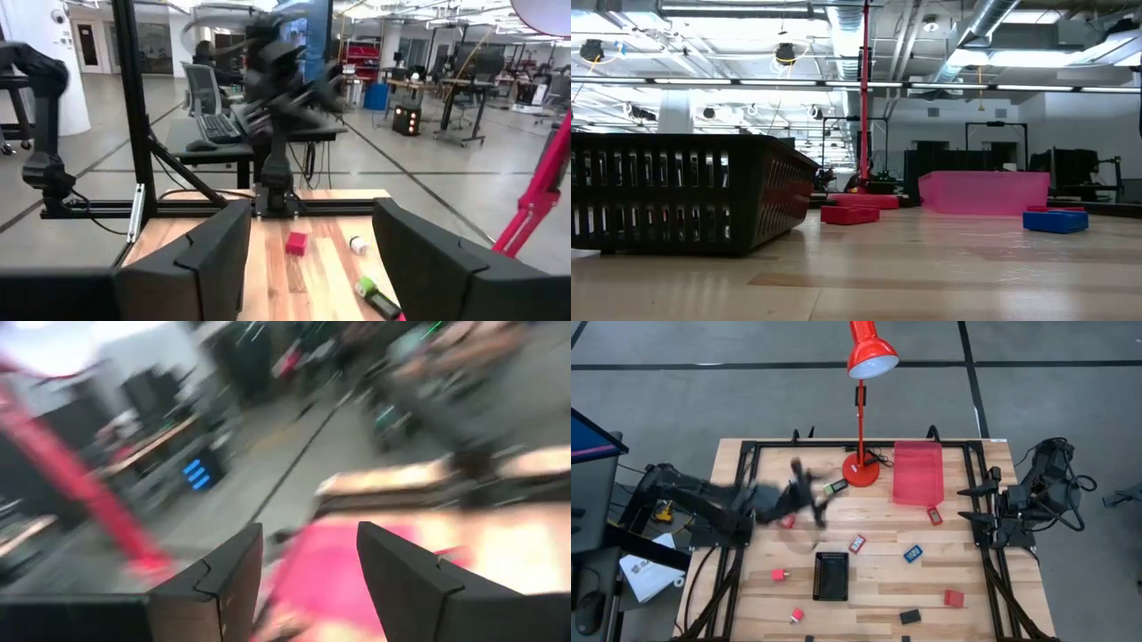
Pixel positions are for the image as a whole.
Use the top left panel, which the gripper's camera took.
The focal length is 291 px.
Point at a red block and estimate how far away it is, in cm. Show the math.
Position in the image: (296, 243)
Edges: (294, 255), (298, 231)
Apparent span = √((298 − 294)² + (255 − 231)²) = 24 px
Physical span ≈ 5.9 cm
Depth = focal length × physical span / apparent span = 291 × 5.9 / 24 = 71.5 cm
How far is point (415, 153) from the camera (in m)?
4.48
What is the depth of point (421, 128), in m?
5.57
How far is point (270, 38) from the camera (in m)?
0.47
